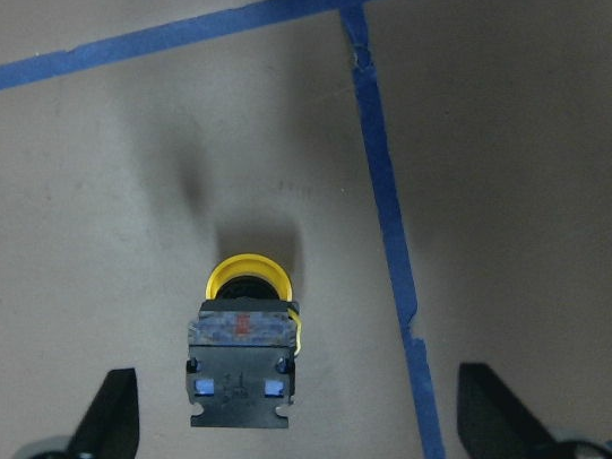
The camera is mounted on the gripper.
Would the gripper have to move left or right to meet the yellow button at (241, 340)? left
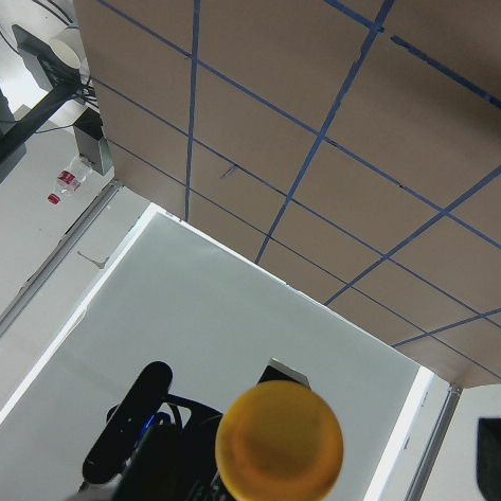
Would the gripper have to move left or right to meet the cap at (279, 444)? left
